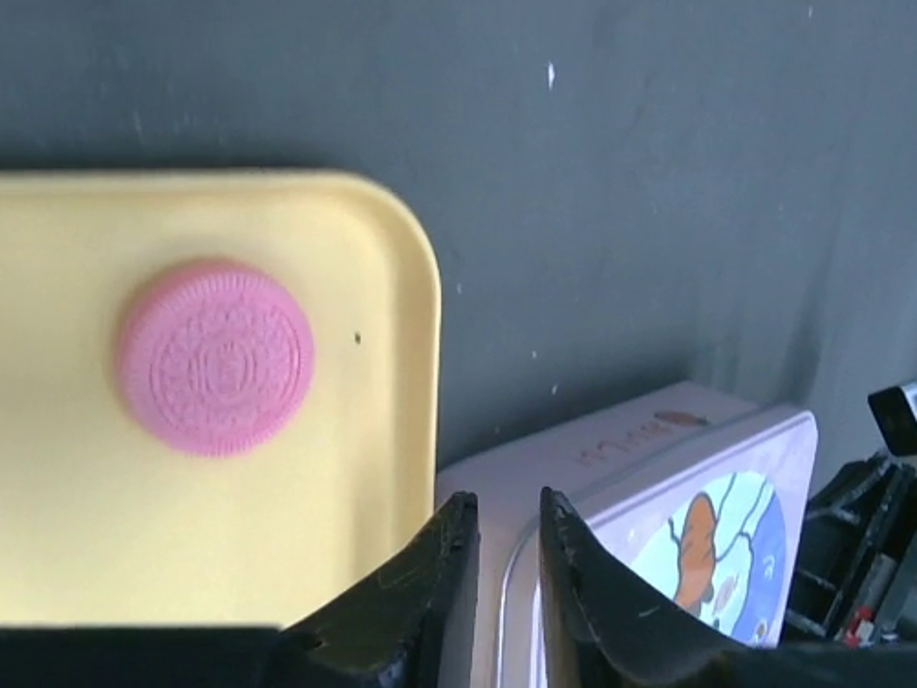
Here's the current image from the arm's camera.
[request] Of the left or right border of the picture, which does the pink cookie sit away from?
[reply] Right
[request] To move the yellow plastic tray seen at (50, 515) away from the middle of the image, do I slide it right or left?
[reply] Left
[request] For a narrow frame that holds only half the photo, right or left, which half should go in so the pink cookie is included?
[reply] Left
